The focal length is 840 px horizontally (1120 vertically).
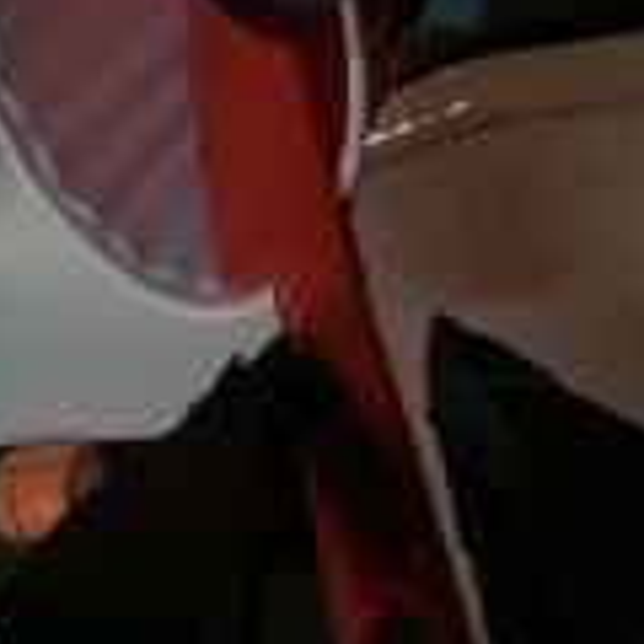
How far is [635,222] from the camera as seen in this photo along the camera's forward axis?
0.25 m

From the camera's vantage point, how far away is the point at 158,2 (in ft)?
0.62

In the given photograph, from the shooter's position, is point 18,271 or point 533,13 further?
point 18,271

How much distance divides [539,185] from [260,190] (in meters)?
0.13

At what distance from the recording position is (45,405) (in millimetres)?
460

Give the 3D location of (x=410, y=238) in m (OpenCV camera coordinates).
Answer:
(0.031, -0.022, 0.291)

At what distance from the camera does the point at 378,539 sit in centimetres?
12.2

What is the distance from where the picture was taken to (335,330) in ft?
0.44

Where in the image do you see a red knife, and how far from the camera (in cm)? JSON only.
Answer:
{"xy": [330, 287], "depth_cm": 13.6}

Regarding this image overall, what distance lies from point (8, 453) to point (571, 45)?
1.277 ft

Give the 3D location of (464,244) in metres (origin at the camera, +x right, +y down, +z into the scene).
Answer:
(0.047, -0.020, 0.281)

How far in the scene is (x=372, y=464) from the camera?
126mm

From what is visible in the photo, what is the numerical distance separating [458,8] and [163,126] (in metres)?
0.10

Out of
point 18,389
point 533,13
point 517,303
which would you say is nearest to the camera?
point 533,13

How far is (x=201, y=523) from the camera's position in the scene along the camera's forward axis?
0.288ft

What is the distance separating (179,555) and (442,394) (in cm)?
6.3

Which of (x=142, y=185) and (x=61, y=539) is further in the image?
(x=142, y=185)

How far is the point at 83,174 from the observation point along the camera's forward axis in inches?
7.08
